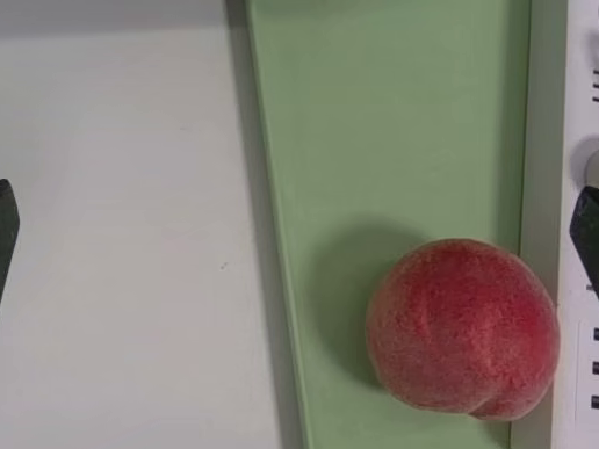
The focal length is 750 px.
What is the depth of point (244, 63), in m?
0.334
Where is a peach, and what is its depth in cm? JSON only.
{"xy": [460, 319], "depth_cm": 26.4}
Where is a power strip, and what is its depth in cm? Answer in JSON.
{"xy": [584, 435], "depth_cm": 30.5}
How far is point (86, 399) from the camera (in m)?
0.300
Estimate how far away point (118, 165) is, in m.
0.317
